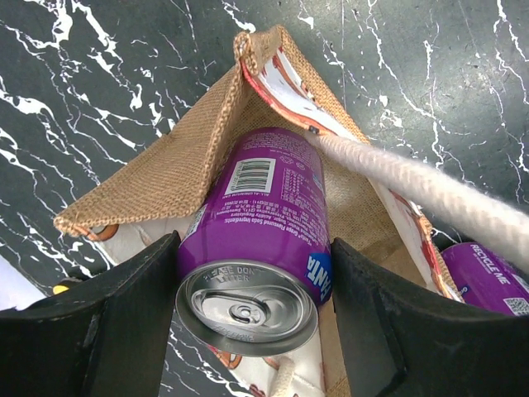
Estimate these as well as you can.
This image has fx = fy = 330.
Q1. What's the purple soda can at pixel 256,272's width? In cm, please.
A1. 5.6 centimeters, roughly.

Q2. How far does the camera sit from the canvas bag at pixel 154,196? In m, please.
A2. About 0.153 meters from the camera.

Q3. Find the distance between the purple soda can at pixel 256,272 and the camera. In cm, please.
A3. 10.7 centimeters or so.

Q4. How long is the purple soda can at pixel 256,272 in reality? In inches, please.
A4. Somewhere around 4.5 inches.

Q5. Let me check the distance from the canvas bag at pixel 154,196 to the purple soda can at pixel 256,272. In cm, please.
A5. Just about 7.1 centimeters.

